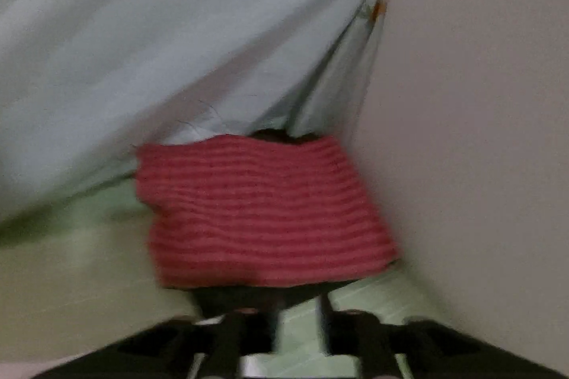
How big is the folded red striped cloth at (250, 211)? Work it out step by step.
True size ~ 25.0 cm
Edges: (153, 212), (377, 210)
Apparent size = sqrt((377 - 153)**2 + (212 - 210)**2) = 224 px
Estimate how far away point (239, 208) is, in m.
0.29
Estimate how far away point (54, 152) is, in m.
0.24
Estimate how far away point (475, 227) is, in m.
0.28
